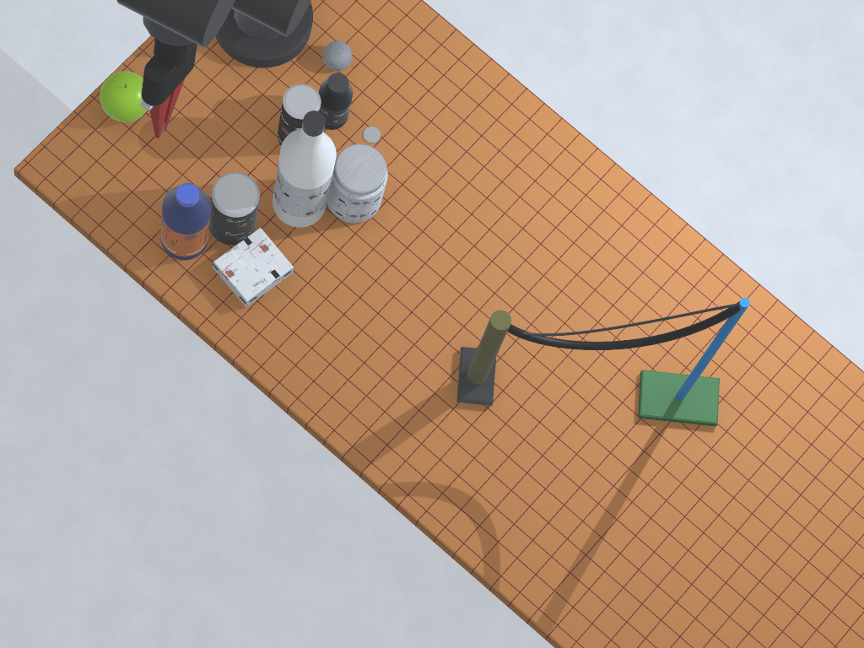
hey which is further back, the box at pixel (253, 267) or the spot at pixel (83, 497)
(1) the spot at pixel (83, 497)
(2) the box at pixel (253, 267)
1
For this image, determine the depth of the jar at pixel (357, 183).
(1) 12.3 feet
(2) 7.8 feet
1
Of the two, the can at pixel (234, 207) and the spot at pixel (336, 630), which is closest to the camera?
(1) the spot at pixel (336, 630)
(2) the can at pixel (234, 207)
2
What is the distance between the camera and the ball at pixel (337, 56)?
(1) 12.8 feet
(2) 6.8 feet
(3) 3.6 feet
1
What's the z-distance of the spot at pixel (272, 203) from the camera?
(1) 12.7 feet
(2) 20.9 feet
1
